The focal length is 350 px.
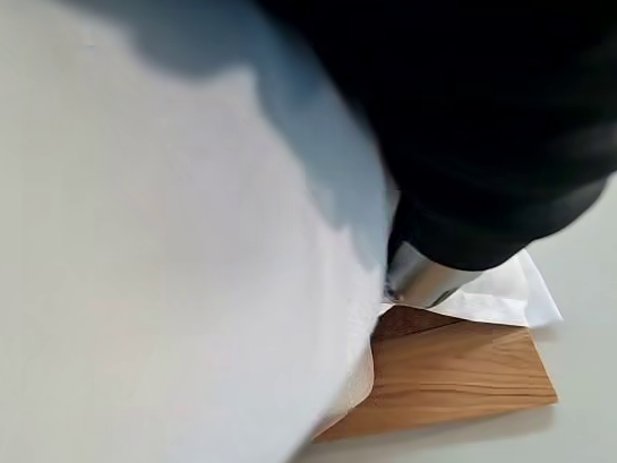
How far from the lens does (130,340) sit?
0.065m

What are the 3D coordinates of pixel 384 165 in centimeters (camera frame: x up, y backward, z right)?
(2.1, -11.3, 2.4)

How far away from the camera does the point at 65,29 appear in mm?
64

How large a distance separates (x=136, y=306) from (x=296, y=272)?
36 mm

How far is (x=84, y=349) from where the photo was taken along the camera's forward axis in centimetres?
6.2

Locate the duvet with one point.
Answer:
[119, 256]

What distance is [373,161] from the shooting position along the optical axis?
10.5cm

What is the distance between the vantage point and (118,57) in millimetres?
68

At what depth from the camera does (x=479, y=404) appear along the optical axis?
0.435m

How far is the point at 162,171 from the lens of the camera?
0.071m

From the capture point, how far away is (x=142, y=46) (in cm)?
7.1

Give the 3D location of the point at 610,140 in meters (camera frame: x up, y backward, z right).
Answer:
(0.023, -0.092, 0.078)

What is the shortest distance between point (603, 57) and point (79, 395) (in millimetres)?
123

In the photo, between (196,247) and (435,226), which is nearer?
(196,247)

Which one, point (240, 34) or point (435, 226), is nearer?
point (240, 34)

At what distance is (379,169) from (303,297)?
50 mm

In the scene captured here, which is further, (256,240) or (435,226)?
(435,226)

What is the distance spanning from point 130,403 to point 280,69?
0.078m
